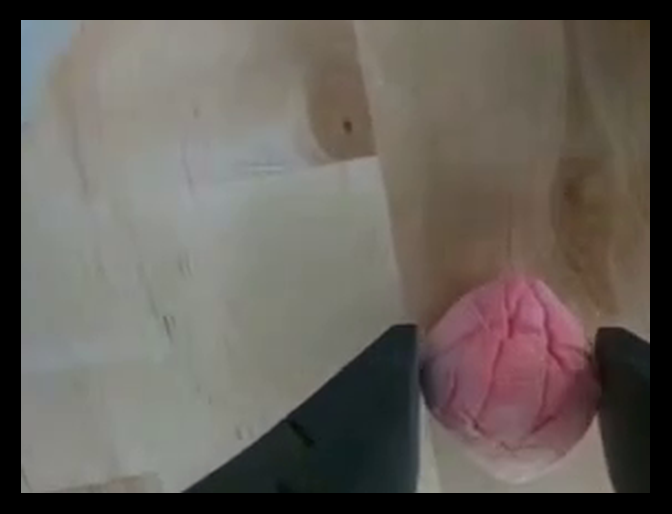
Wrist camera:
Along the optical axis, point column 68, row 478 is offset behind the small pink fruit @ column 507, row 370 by 2.7 centimeters.
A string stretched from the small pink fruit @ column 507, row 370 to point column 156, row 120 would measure 6.3 centimeters.
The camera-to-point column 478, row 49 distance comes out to 10.7 centimeters.
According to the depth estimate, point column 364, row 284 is 11.6 centimeters from the camera.
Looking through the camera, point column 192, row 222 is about 11.5 centimeters away.
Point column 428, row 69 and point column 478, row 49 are 0.8 centimeters apart.
